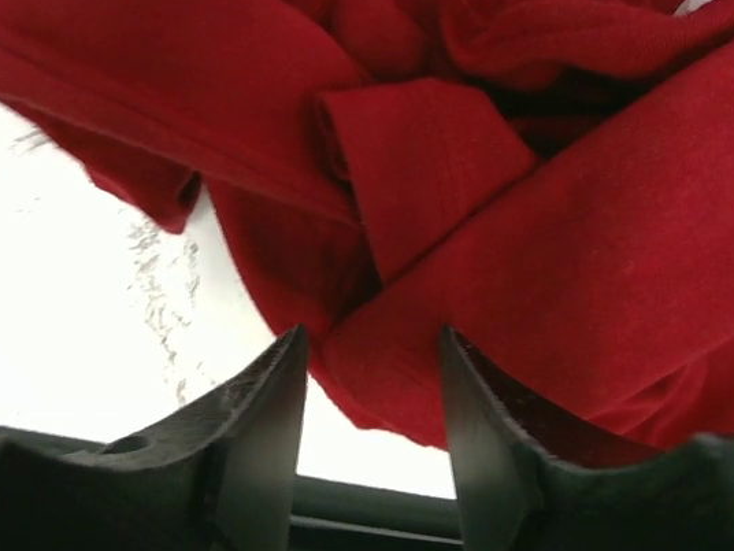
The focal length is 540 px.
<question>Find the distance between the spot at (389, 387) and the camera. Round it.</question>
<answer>15cm</answer>
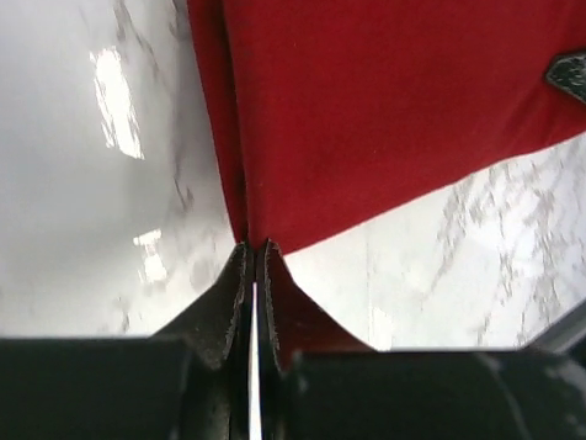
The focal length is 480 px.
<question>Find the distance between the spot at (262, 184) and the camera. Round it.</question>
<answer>16cm</answer>
